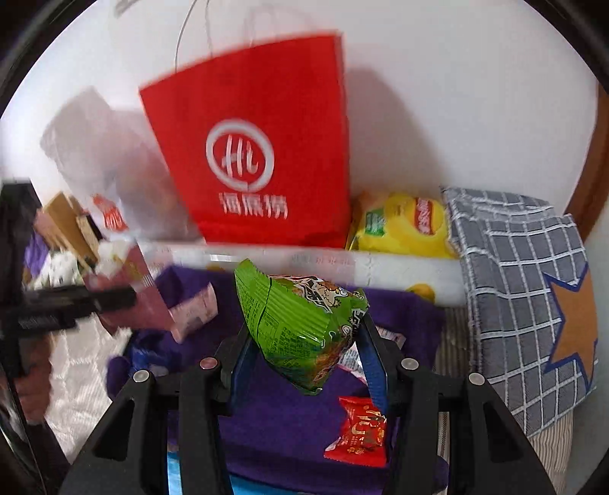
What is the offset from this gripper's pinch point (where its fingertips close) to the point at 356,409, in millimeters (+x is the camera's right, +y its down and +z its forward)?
(40, 94, 41)

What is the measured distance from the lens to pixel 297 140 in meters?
0.197

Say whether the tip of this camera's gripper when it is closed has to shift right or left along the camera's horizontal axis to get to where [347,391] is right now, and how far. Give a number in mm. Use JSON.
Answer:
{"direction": "right", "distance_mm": 36}

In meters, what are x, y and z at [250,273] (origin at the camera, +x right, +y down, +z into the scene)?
(-0.027, 0.007, 0.108)

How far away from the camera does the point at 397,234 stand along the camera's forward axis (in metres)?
0.285

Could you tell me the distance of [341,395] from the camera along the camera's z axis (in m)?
0.199

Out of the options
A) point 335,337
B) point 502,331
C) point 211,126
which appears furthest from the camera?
point 211,126

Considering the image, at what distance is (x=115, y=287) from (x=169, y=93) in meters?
0.200

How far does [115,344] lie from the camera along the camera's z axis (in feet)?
0.708

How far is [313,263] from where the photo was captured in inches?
10.13

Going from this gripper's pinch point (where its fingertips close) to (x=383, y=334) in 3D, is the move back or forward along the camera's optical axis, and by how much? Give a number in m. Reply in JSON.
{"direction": "forward", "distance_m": 0.088}

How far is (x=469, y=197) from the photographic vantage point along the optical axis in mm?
246

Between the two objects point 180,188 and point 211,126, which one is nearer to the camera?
point 211,126

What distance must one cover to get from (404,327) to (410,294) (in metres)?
0.036

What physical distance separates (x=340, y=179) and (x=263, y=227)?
0.126 m

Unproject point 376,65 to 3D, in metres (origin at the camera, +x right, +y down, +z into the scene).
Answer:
(0.085, -0.241, 0.209)

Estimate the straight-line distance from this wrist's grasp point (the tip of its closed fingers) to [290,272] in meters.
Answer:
0.136

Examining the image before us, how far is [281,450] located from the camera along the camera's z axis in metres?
0.167

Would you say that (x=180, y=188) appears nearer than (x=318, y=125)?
No

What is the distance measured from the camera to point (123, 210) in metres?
0.276

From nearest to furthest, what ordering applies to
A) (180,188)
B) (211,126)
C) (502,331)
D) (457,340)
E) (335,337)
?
(335,337), (502,331), (211,126), (457,340), (180,188)

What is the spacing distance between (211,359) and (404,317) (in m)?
0.203

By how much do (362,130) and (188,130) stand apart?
0.224 m

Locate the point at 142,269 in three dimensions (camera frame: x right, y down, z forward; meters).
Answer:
(-0.147, 0.009, 0.170)

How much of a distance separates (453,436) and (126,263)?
0.789 ft

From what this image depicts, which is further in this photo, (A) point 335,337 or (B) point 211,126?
(B) point 211,126

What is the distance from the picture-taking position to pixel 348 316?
0.331 ft
